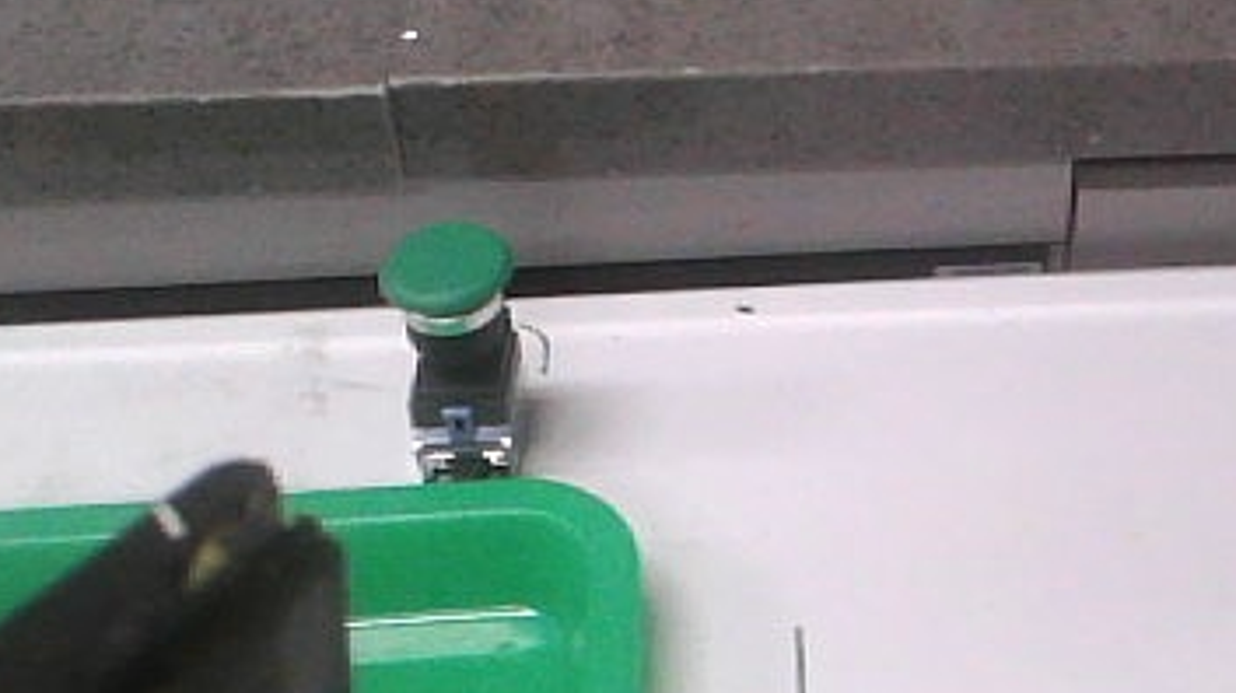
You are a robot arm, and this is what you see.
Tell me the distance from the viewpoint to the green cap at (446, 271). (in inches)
The green cap at (446, 271) lies at roughly 19.9 in from the camera.
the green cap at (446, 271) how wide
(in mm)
Side to side, the width of the green cap at (446, 271) is about 38 mm.
